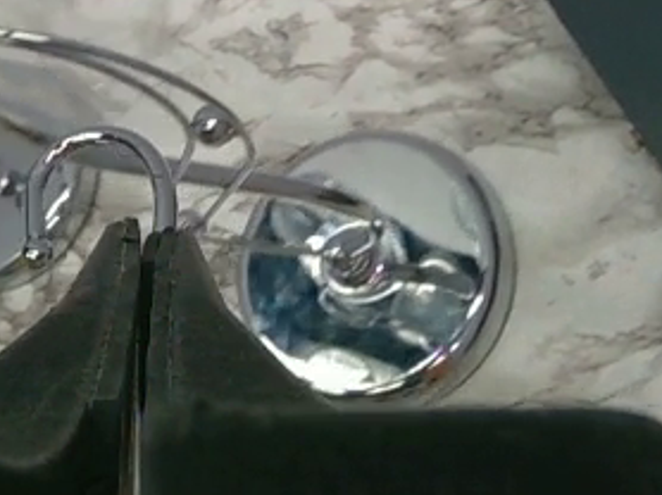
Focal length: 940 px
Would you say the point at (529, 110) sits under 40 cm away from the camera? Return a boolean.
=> false
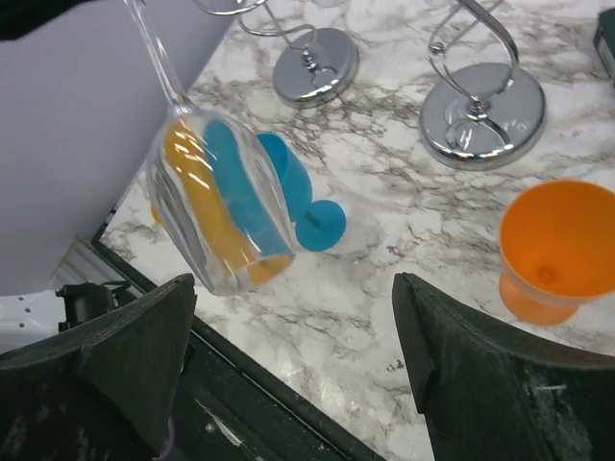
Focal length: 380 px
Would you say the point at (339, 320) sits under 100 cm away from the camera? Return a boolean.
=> true
